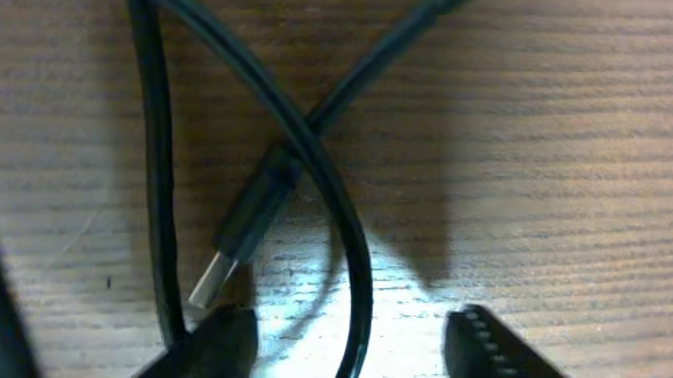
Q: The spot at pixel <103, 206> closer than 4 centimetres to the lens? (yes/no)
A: No.
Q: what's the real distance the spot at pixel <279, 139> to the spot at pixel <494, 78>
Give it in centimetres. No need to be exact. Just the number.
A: 5
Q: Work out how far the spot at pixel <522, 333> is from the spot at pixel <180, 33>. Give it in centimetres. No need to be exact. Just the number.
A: 11
